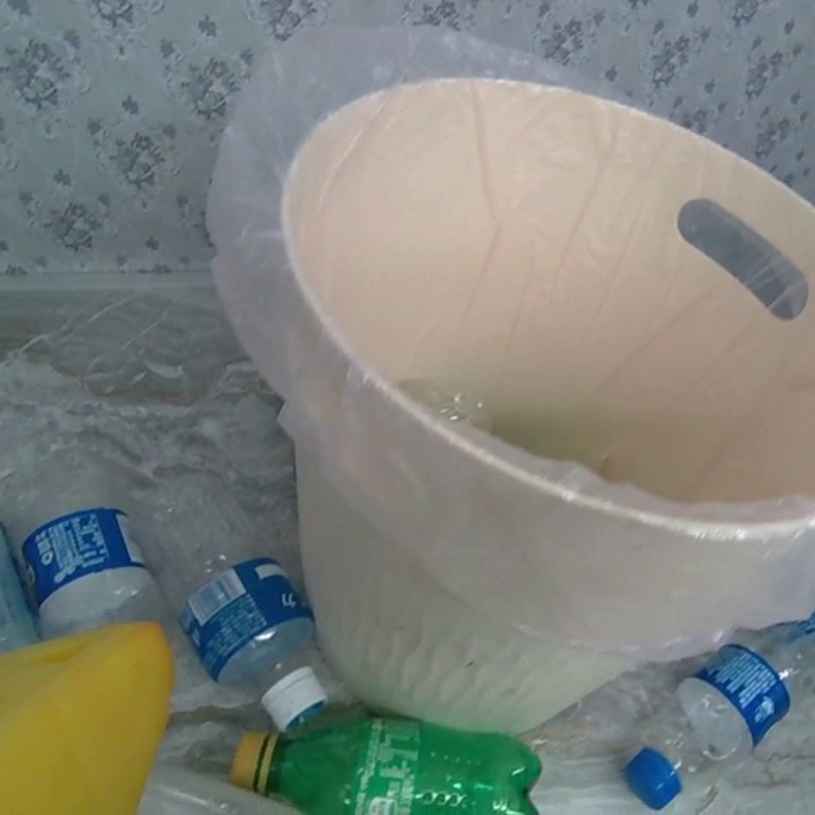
Q1. I'm aiming for the green bottle @ x=376, y=764: left or right from here?
A1. Left.

Q2. You're trying to reach the bin @ x=708, y=386. Move left or right?
A2. Right.

Q3. What's the forward offset of the bin @ x=708, y=386 from the fingertips along the tool axis?
A3. 29.5 centimetres.

Q4. Tool tip moves 30 centimetres along its heading. Still short of the green bottle @ x=376, y=764 afterwards? Reply YES or NO.
A4. NO.

